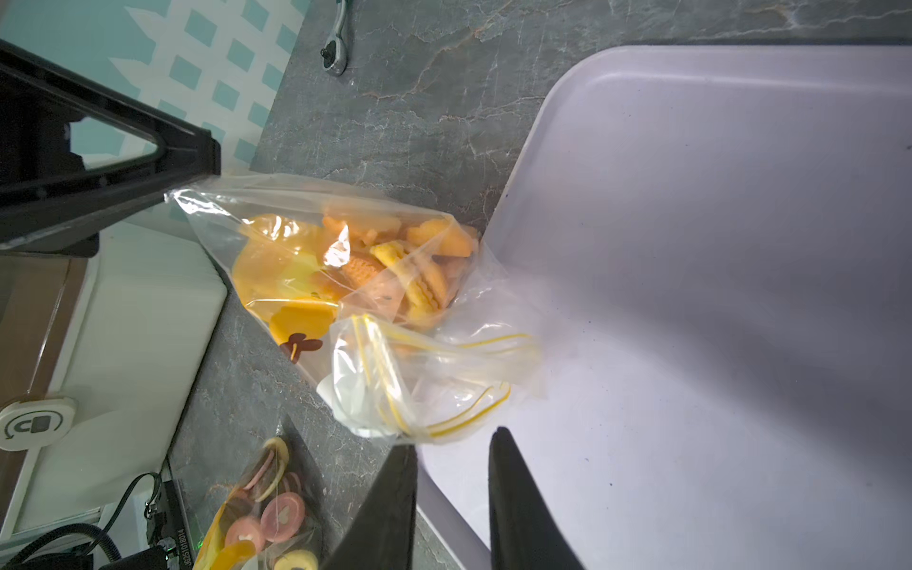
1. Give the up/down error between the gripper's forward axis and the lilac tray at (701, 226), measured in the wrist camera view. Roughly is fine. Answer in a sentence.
Aligning the fingers with the lilac tray, as seen in the wrist camera, takes a vertical move of 4 cm up.
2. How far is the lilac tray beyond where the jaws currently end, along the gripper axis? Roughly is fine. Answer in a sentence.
In the gripper's forward direction, the gap from the tips to the lilac tray measures 8 cm.
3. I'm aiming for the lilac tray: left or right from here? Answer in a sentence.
The lateral correction needed for the lilac tray is to the right.
